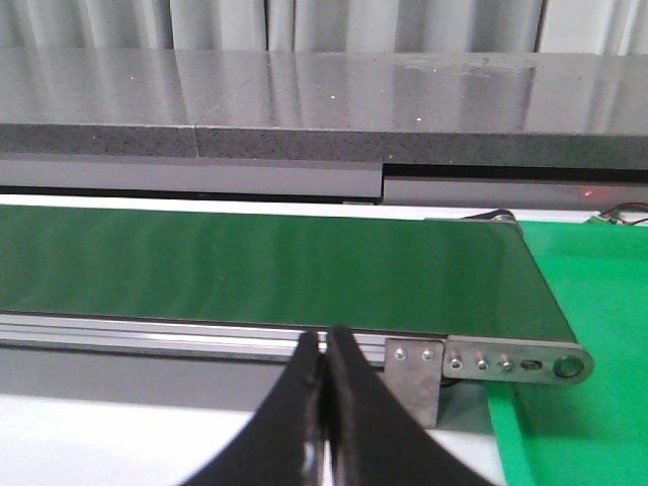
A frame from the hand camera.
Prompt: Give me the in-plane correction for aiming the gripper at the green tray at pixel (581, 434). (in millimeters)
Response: right 154, down 149

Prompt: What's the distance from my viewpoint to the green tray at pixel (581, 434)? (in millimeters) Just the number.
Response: 302

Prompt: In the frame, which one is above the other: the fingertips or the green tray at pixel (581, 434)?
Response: the fingertips

